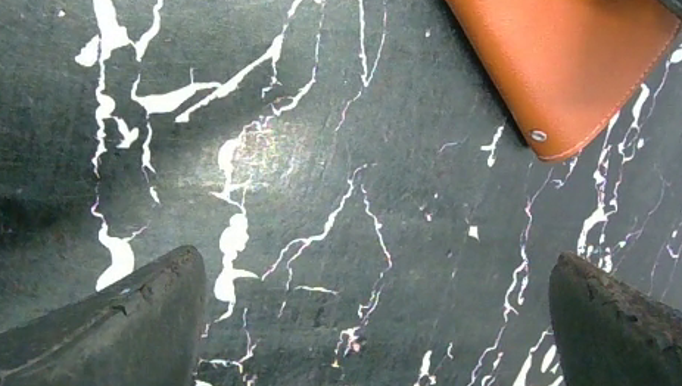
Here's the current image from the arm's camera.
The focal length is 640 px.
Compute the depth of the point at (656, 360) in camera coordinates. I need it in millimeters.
87 mm.
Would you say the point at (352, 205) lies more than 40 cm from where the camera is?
Nope.
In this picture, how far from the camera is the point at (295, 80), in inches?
7.3 in.
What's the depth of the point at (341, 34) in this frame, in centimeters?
18.6 cm.
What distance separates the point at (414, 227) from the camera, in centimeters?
22.8 cm.
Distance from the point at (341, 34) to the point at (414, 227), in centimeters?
7.7 cm.
